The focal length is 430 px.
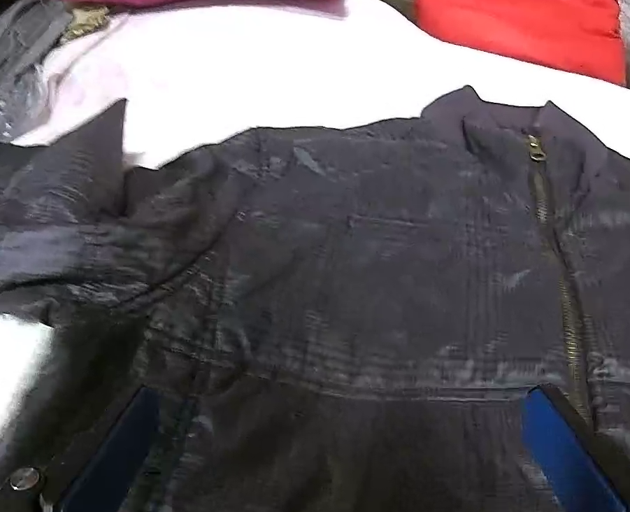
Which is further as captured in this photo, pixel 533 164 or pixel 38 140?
pixel 38 140

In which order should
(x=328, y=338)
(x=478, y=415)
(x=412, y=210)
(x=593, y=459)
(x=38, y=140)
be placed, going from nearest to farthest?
(x=593, y=459)
(x=478, y=415)
(x=328, y=338)
(x=412, y=210)
(x=38, y=140)

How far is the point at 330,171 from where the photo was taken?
27.0cm

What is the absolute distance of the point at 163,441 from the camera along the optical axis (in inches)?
5.88

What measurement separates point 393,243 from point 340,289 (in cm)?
4.2

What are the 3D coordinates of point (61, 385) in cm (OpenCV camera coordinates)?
(-10.4, 5.2, 14.8)

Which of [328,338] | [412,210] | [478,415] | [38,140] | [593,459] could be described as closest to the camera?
[593,459]

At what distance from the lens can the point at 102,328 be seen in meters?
0.172

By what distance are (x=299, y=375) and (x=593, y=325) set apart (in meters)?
0.145

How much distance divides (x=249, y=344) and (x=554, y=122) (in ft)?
1.037

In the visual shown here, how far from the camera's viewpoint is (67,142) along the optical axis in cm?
24.3

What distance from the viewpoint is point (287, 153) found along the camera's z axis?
0.931 feet

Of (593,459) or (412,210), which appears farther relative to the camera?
(412,210)

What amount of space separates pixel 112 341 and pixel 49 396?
0.127 ft

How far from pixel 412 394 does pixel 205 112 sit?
0.355 metres

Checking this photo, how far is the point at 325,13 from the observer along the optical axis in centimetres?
44.4

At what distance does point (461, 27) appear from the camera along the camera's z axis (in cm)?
56.4

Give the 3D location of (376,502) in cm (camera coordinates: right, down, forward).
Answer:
(2.1, 8.8, 13.5)

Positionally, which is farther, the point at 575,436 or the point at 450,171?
the point at 450,171

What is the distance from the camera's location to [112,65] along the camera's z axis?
46.6 cm

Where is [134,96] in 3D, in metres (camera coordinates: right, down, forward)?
(-0.223, -0.195, 0.469)

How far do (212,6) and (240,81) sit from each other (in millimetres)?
122

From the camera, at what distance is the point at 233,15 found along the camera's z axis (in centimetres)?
44.7
